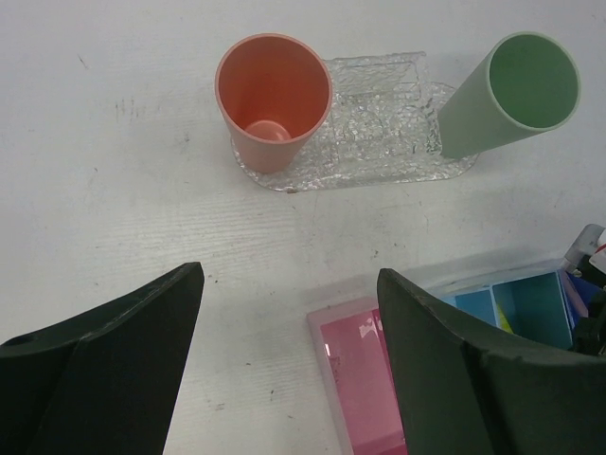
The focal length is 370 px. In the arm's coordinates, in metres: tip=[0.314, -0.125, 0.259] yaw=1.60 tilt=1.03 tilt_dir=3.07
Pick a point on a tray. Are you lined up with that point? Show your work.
Tray: pixel (379, 175)
Spot straight below the gripper: (260, 280)
Error right in the image ≈ 0.131 m
Error up in the image ≈ 0.118 m
Image right, in the arm's axes = (cos(yaw), sin(yaw)) = (cos(1.60), sin(1.60)) = (-0.029, 1.000)
Image up, in the arm's axes = (-sin(yaw), cos(yaw)) = (-1.000, -0.029)
Move = error right × image right + error up × image up = 0.131 × (-0.029, 1.000) + 0.118 × (-1.000, -0.029) = (-0.122, 0.128) m
Goal = tip + move = (0.314, -0.125) + (-0.122, 0.128) = (0.192, 0.003) m
Distance to move = √((-0.122)² + 0.128²) = 0.177 m
Lined up (within 0.02 m)? 0.177 ≥ 0.02, so no
